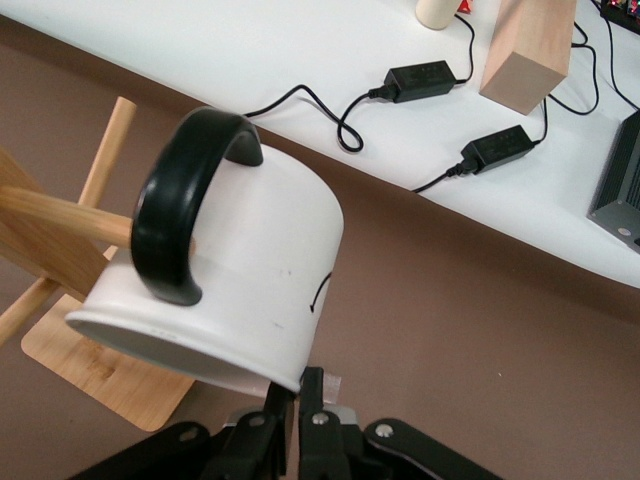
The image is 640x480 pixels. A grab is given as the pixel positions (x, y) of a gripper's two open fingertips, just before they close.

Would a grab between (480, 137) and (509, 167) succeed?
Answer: Yes

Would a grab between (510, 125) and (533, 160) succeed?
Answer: No

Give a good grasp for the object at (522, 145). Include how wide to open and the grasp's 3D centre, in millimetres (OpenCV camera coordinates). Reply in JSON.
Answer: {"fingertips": [[483, 134], [508, 170]], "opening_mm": 70, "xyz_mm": [270, -144, 602]}

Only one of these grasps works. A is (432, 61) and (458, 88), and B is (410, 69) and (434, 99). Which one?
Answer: B

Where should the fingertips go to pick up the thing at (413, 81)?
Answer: [[415, 62], [437, 104]]

